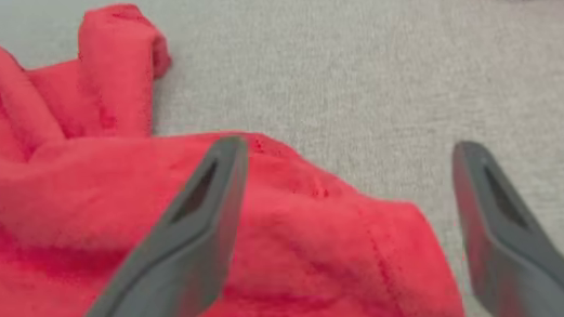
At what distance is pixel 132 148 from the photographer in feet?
0.598

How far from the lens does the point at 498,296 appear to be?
0.081m

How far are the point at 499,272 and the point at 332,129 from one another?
0.147 metres

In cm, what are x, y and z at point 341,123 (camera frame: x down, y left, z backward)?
(-1.5, -2.6, -22.6)

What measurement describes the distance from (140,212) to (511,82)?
0.160 m

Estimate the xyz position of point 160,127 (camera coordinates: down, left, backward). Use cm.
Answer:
(-1.5, 5.4, -25.1)

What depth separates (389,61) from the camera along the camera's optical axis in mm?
252

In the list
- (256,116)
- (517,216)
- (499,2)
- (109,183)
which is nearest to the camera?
(517,216)

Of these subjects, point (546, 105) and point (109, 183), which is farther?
point (546, 105)

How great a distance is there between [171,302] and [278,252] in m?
0.076

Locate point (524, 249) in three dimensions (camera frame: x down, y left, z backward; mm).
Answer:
(14, -37, -77)

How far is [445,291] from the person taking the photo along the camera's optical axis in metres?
0.130

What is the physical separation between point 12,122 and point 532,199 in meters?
0.228

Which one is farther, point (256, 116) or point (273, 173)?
point (256, 116)

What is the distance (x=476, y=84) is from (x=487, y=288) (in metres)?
0.159

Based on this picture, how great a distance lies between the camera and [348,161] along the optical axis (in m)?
0.209

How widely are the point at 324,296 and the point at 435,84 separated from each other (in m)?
0.123

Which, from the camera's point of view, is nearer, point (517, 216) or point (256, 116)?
point (517, 216)

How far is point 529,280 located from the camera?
0.241ft

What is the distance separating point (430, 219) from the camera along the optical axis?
18.2 cm

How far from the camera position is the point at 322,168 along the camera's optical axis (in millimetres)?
208

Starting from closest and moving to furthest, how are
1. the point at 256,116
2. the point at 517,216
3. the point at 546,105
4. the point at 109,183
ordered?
the point at 517,216 < the point at 109,183 < the point at 546,105 < the point at 256,116

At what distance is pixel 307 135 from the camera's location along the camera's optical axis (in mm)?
225
